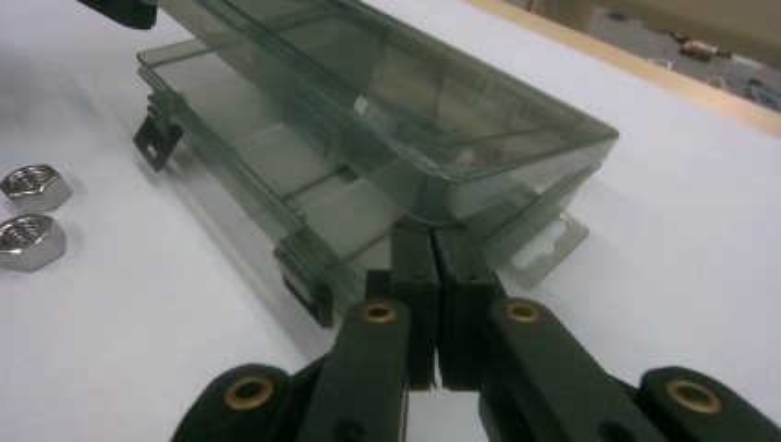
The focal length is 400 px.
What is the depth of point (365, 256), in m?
0.173
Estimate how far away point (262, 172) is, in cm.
17.6
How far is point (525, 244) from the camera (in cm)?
14.2
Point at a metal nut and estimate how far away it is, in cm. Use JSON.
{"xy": [30, 232], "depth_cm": 16.1}
